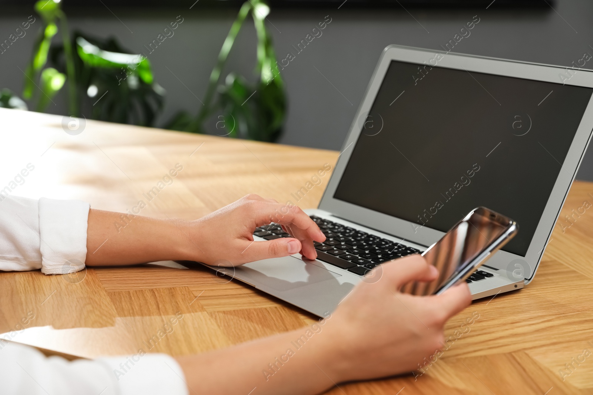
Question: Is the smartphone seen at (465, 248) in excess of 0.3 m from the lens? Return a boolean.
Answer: True

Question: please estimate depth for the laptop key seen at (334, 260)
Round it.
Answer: Approx. 0.87 m.

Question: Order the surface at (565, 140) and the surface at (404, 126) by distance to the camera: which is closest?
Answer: The surface at (565, 140).

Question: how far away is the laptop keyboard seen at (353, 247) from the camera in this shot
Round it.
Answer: Approx. 0.91 m.

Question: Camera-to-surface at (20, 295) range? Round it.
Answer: Approx. 0.78 m.

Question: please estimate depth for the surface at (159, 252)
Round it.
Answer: Approx. 0.87 m.

